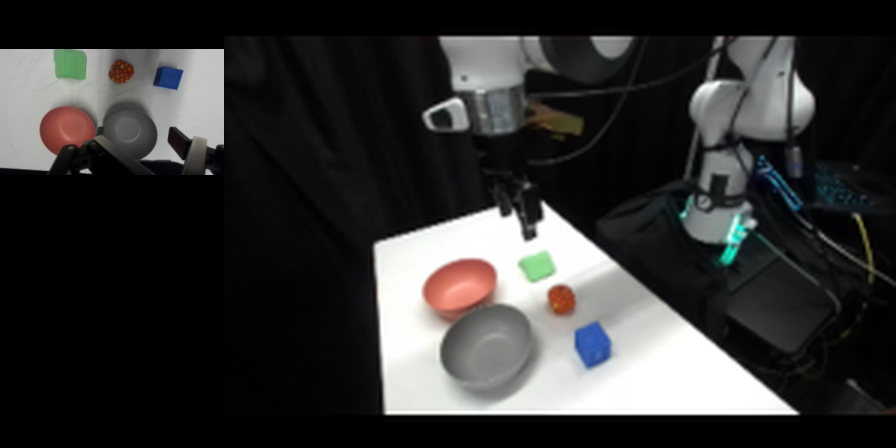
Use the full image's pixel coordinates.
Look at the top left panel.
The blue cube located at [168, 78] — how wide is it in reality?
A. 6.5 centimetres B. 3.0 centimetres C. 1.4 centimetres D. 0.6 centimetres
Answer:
A.
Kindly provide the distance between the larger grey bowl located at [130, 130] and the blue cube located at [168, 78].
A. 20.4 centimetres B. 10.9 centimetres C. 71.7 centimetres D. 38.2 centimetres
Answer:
A.
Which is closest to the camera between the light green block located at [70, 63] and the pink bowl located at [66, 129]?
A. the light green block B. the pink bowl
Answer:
A.
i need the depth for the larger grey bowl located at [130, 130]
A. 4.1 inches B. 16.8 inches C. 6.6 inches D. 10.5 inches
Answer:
B.
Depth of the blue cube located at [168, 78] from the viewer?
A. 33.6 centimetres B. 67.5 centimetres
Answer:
A.
